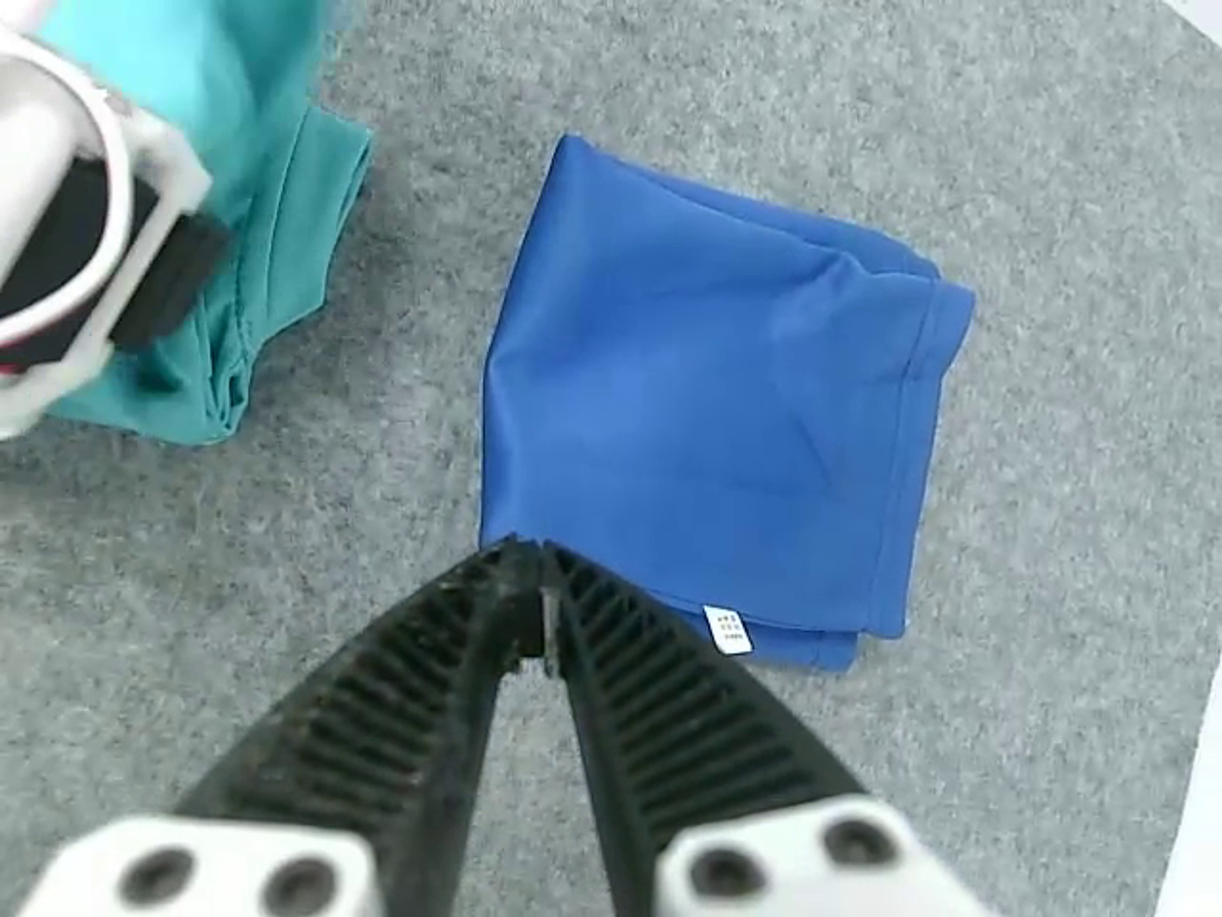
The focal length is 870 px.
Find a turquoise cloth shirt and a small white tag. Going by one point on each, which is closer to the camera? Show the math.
Turquoise cloth shirt: at (287, 228), depth: about 24.9 cm
Small white tag: at (728, 629), depth: about 30.7 cm
Compare the depths: 24.9 < 30.7
Answer: turquoise cloth shirt
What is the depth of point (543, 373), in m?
0.292
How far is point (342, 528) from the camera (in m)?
0.280
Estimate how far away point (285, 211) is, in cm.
24.9
